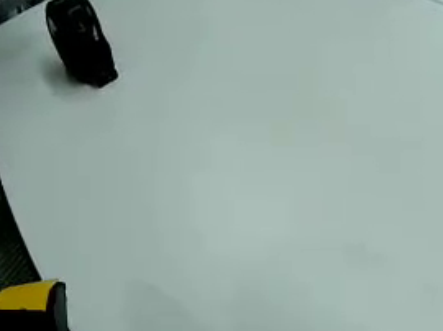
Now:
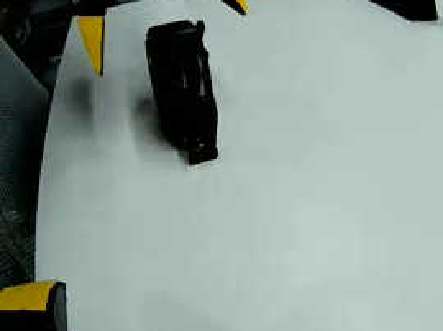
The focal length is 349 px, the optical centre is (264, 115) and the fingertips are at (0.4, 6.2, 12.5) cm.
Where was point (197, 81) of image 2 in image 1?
[91, 27]
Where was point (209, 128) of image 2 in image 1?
[107, 59]
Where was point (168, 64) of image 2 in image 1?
[67, 18]
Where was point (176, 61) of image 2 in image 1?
[73, 15]
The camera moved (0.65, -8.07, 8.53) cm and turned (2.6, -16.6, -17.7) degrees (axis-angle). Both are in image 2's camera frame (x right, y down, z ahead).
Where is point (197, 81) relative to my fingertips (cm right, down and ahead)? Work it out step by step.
In image 1: (91, 27)
Lens distortion: too large to triangulate
Depth ≈ 25.5 cm
Right of the camera ≈ -5.0 cm
Down from the camera ≈ -2.6 cm
Offset = (right, down, depth) − fingertips = (-5.0, -2.6, 25.5) − (0.4, 6.2, 12.5) = (-5.4, -8.8, 13.0) cm
Would closing now pinch that exact spot? no
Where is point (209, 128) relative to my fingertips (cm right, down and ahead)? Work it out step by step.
In image 1: (107, 59)
Lens distortion: too large to triangulate
Depth ≈ 26.3 cm
Right of the camera = (x − centre x) × depth / focal length = (209 − 264) × 26.3 / 349 = -4.1 cm
Down from the camera = (y − centre y) × depth / focal length = (128 − 115) × 26.3 / 349 = 1.0 cm
Offset = (right, down, depth) − fingertips = (-4.1, 1.0, 26.3) − (0.4, 6.2, 12.5) = (-4.5, -5.2, 13.8) cm
Would closing now pinch that exact spot? no
